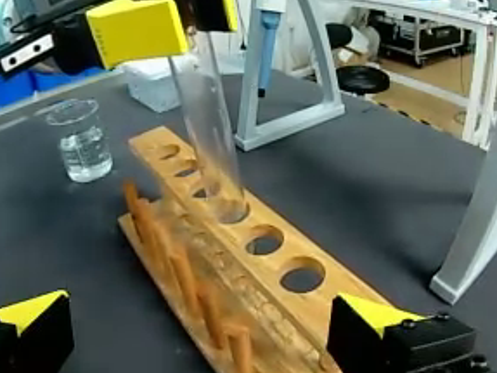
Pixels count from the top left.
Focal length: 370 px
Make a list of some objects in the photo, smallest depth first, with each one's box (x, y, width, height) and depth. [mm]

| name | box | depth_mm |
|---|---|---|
| glass beaker | [45, 99, 68, 83] | 407 |
| blue storage bin | [29, 68, 73, 24] | 1598 |
| black stool | [326, 23, 64, 74] | 1674 |

